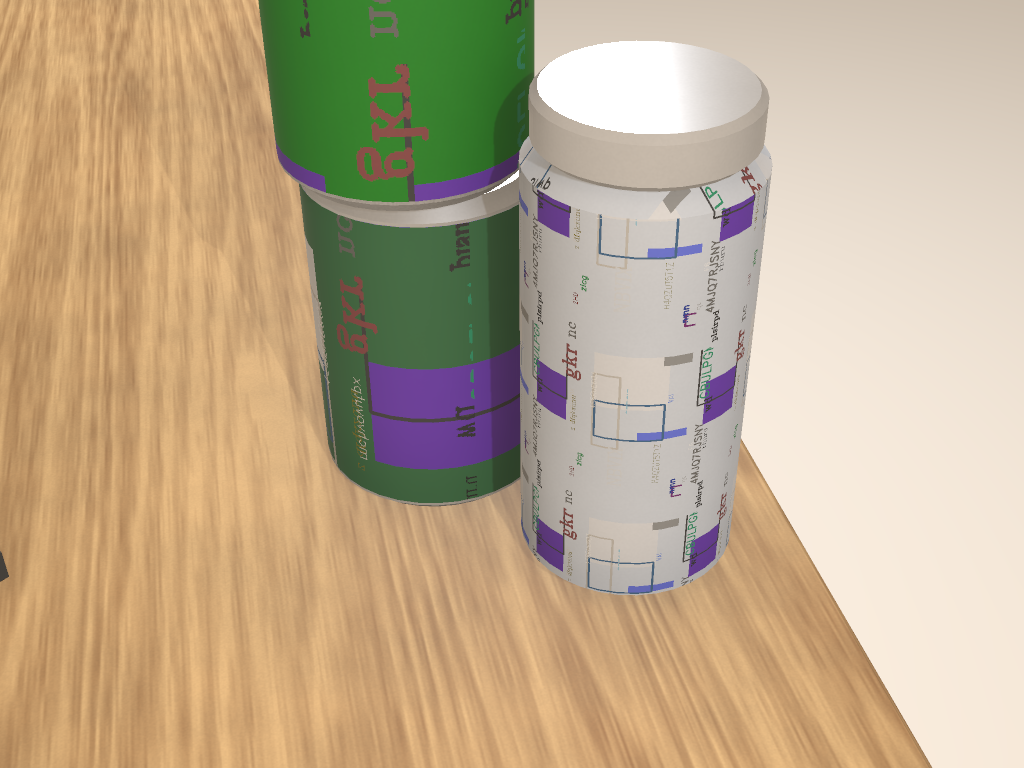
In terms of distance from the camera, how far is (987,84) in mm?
2542

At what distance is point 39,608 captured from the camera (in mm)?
406

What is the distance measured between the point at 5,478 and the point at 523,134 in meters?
0.21

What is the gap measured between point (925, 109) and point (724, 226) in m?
2.28

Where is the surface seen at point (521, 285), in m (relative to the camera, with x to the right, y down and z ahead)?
(0.003, -0.026, 0.368)

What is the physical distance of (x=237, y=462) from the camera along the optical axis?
0.46 m

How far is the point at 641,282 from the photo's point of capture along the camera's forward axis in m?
0.34

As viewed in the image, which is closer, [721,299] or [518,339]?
[721,299]

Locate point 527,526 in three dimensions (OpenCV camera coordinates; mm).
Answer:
(5, 43, 413)

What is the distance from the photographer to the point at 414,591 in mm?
410

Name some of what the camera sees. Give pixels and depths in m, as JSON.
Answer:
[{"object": "can", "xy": [419, 344], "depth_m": 0.399}]

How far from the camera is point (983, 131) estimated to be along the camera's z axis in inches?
93.88

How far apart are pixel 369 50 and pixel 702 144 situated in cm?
8.7

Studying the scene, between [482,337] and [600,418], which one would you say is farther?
[482,337]

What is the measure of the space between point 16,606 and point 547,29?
2503 millimetres

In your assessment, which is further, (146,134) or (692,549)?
(146,134)

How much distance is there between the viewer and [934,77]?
101.13 inches

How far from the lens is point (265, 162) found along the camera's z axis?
63.6 centimetres
